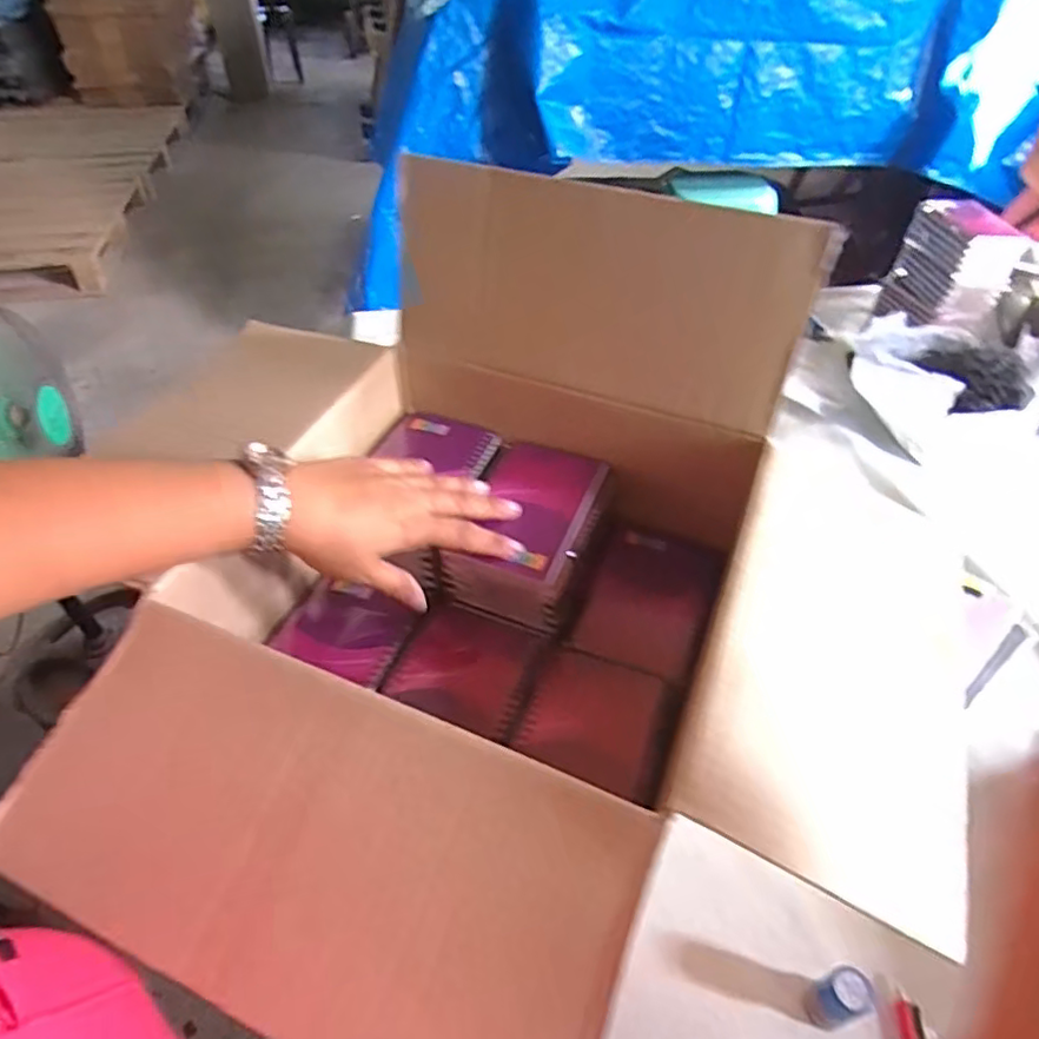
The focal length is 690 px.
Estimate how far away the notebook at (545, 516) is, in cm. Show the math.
Opposite edges: (523, 443), (452, 580)
Real size ≈ 11.6 cm
Size in the image = sqrt((523 - 452)^2 + (580 - 443)^2) = 154 px
Depth = focal length * real size / size in the image = 690 * 11.6 / 154 = 52.0 cm
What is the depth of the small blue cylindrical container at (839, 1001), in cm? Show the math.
Opposite edges: (805, 1013), (871, 982)
Real size ≈ 5.0 cm
Size in the image = sqrt((871 - 805)^2 + (1013 - 982)^2) = 73 px
Depth = focal length * real size / size in the image = 690 * 5.0 / 73 = 47.3 cm
